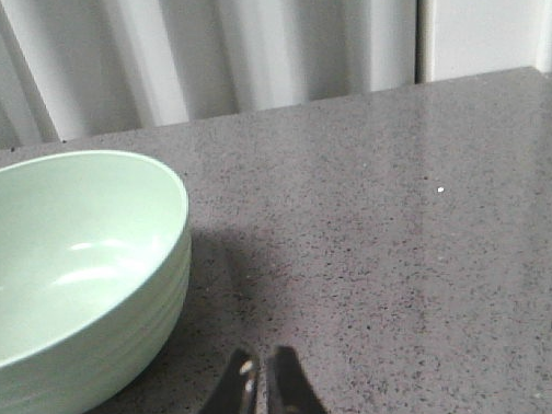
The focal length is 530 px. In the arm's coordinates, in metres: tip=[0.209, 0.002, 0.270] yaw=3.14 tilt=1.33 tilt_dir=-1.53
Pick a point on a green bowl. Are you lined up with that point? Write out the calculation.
Green bowl: at (49, 265)
Where the gripper would land if lowered vertically: below the image
Error right in the image ≈ -0.174 m
Error up in the image ≈ 0.234 m
Image right, in the arm's axes = (cos(yaw), sin(yaw)) = (cos(3.14), sin(3.14)) = (-1.000, 0.002)
Image up, in the arm's axes = (-sin(yaw), cos(yaw)) = (-0.002, -1.000)
Move = error right × image right + error up × image up = -0.174 × (-1.000, 0.002) + 0.234 × (-0.002, -1.000) = (0.174, -0.234) m
Goal = tip + move = (0.209, 0.002) + (0.174, -0.234) = (0.383, -0.232) m
Length of the move = √(0.174² + (-0.234)²) = 0.292 m
Lined up (within 0.02 m)? 0.292 ≥ 0.02, so no
